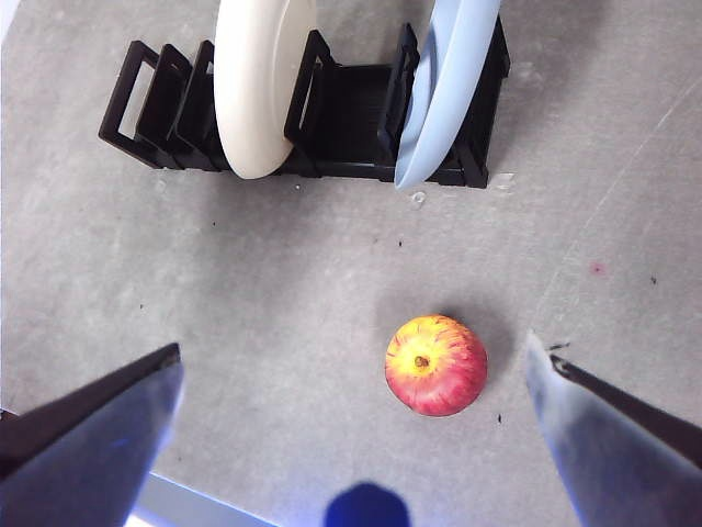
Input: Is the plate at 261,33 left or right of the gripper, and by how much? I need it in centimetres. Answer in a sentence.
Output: The lateral offset of the plate at 261,33 from the gripper fingertips is 6.6 centimetres left.
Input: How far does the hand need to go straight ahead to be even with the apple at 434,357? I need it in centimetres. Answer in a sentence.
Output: The apple at 434,357 lies ahead of the gripper tips, along the gripper axis, by 17.8 centimetres.
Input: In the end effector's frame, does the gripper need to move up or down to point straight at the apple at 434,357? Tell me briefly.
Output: Go down.
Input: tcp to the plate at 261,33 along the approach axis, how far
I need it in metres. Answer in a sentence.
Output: The forward offset of the plate at 261,33 from the gripper's fingertips along the gripper's pointing direction is 0.253 metres.
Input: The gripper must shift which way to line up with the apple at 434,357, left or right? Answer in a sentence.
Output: Relative to the end effector, the apple at 434,357 falls on the right.
